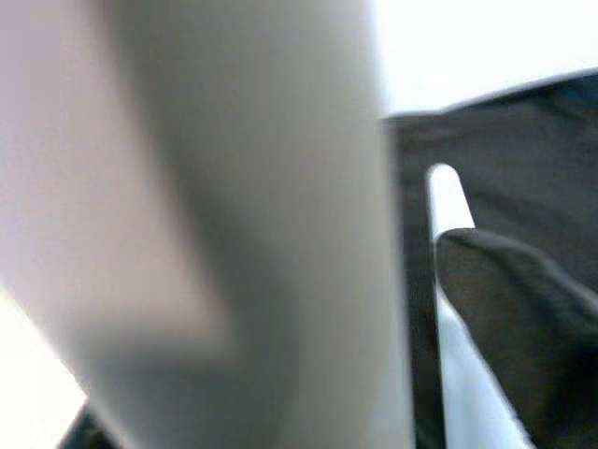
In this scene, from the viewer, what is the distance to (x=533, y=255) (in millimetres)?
72

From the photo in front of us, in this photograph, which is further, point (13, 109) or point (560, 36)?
point (560, 36)

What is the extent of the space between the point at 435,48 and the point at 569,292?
48.2cm

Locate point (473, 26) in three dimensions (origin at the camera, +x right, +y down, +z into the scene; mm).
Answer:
(202, -232, 445)

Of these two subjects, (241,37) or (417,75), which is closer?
(241,37)

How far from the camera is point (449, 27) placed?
45.3 cm

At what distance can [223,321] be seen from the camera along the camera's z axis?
108mm

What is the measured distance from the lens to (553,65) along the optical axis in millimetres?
440

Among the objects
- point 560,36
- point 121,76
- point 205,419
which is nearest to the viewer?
point 205,419

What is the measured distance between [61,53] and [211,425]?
0.106 metres

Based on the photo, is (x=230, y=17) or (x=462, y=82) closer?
(x=230, y=17)

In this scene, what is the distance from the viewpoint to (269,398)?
0.300ft

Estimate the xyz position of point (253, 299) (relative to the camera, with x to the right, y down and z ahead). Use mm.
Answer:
(-15, 24, 119)

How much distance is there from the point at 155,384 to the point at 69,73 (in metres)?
0.104

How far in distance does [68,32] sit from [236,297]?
0.087 meters

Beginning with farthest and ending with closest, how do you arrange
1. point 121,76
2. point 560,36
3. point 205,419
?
1. point 560,36
2. point 121,76
3. point 205,419

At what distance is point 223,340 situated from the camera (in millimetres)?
98

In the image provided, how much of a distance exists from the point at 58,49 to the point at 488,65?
487 millimetres

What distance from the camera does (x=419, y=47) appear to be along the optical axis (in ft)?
1.558

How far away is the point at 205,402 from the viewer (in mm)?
87

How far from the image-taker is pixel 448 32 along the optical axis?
456 millimetres

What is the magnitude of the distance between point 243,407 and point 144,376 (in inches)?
1.12

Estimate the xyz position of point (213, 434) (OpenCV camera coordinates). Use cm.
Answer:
(-2.0, 4.8, 8.5)
